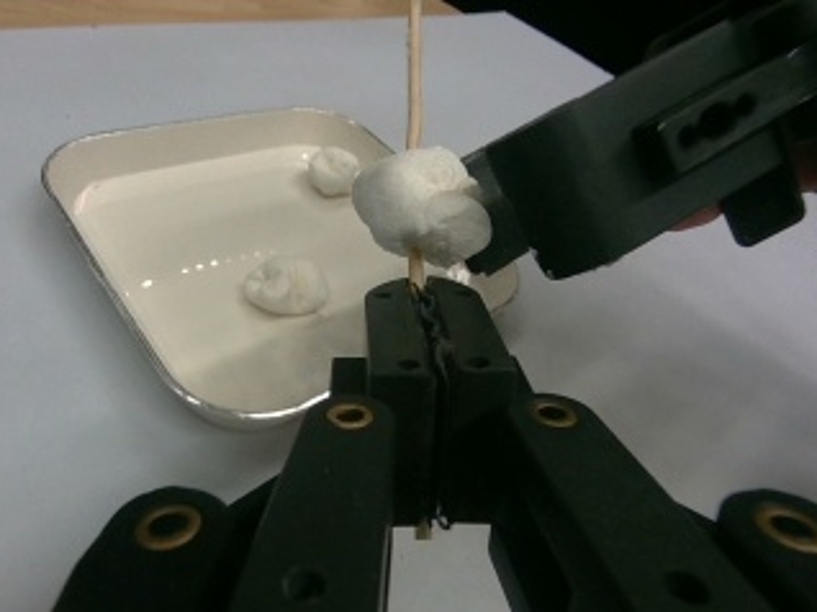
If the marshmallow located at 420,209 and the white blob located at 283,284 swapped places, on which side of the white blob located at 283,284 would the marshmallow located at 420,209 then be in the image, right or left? Left
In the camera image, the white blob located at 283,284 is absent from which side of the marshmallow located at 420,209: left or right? Right
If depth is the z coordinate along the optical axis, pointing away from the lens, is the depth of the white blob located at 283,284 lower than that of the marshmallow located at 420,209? No
